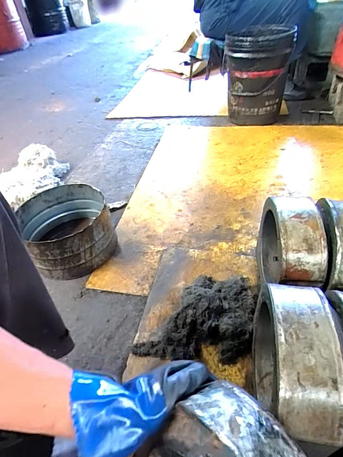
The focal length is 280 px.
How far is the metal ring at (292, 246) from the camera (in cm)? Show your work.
Opposite edges: (293, 197), (293, 284)
Real span ≈ 18.8 cm
Apparent span = 284 − 197 = 87 px
Depth = focal length × real span / apparent span = 280 × 18.8 / 87 = 60.5 cm
